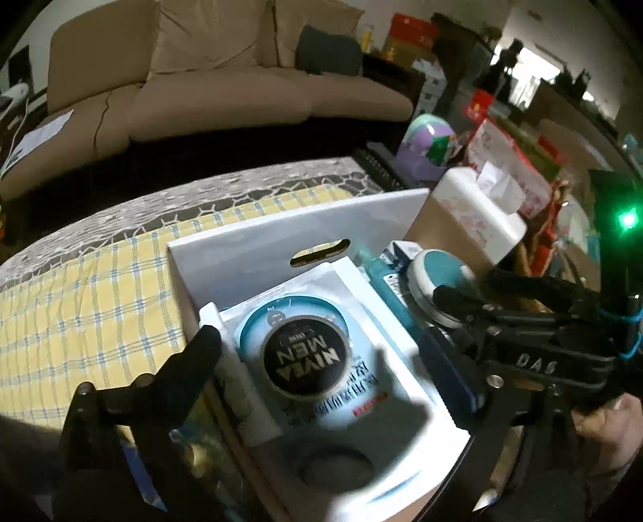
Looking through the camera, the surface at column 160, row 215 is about 0.27 metres away.
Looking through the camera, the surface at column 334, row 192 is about 0.37 metres away.
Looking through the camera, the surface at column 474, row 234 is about 0.34 metres away.
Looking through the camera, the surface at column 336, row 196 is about 0.36 metres away.
